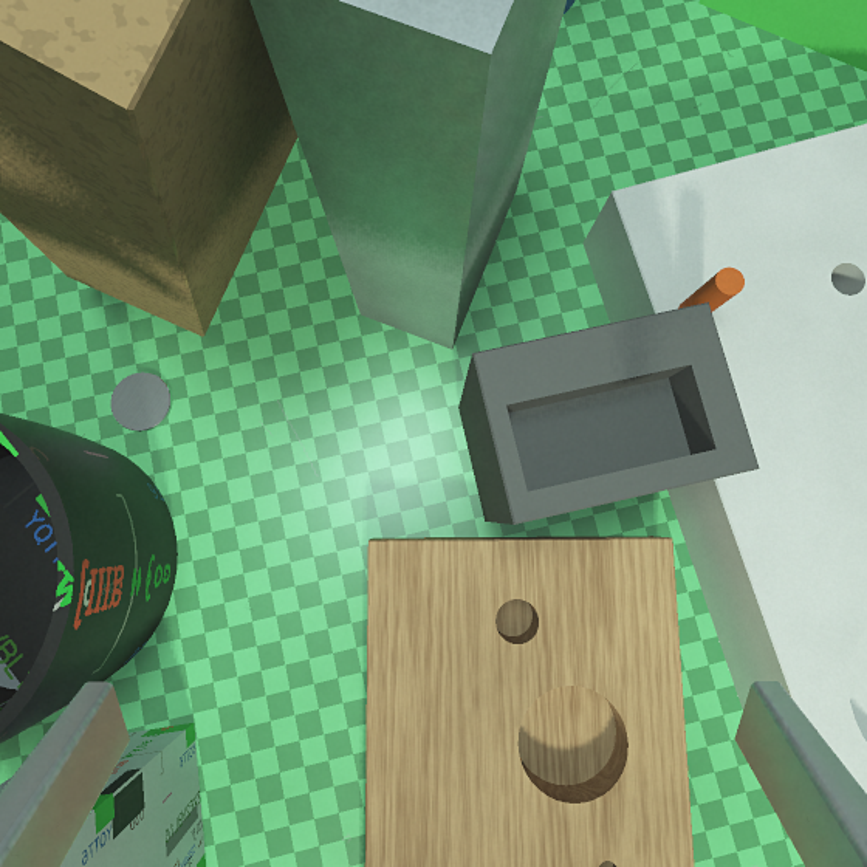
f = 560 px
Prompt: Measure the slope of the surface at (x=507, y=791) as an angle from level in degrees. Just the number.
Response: 0

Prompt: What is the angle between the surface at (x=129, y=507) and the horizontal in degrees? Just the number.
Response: 88

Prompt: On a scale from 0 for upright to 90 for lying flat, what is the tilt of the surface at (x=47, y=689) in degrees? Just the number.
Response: 0

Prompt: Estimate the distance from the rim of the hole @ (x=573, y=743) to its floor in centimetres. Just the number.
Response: 1.2

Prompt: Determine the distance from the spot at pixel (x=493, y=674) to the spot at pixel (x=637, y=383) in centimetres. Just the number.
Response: 10.3

